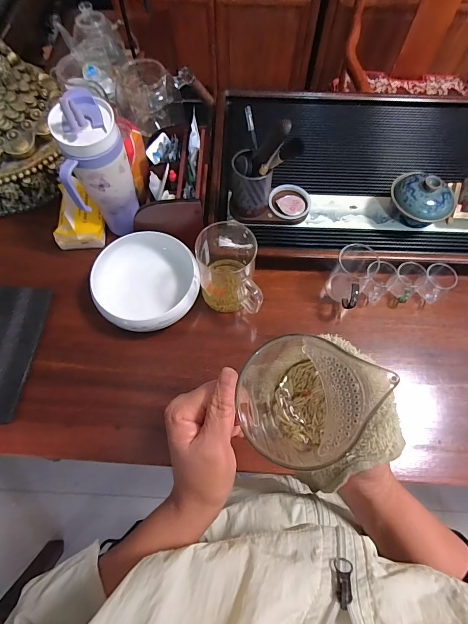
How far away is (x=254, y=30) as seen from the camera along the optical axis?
5.712 ft

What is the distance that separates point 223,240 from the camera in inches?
25.72

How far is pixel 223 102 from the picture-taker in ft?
2.808

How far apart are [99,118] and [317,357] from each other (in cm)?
52.5

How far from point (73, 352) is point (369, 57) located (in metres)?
2.151

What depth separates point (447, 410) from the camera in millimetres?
580

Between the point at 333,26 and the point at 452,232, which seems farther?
the point at 333,26

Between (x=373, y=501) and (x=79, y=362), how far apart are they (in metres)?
0.515

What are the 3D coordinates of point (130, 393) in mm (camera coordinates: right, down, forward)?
(-180, 142, 582)

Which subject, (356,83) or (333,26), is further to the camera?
(333,26)

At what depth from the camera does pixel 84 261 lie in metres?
0.684

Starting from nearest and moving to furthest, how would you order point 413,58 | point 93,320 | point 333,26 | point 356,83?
1. point 93,320
2. point 356,83
3. point 413,58
4. point 333,26

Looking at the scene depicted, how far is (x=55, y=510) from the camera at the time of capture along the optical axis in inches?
47.85

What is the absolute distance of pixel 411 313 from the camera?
67.3cm

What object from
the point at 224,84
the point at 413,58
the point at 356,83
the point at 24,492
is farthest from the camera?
the point at 224,84

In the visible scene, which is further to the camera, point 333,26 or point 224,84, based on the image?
point 224,84

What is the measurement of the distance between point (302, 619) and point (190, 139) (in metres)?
0.672

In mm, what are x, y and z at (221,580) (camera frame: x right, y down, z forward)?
(-7, 156, 194)

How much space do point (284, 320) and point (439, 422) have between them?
315 millimetres

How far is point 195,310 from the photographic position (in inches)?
25.55

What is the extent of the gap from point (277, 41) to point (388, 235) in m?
1.703

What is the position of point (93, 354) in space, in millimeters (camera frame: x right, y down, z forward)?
(-257, 78, 614)

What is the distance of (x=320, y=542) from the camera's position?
22.3 centimetres
